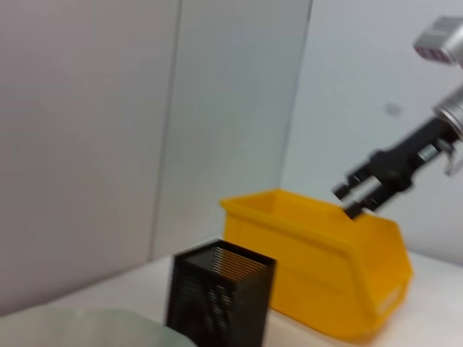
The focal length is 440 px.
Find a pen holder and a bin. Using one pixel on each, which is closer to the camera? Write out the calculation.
Pen holder: at (217, 293), depth ≈ 37.3 cm
Bin: at (325, 267), depth ≈ 48.6 cm
Compare the depths: 37.3 < 48.6
Closer to the camera: pen holder
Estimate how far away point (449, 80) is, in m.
0.801
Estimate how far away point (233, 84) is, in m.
0.728
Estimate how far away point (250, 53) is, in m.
0.752
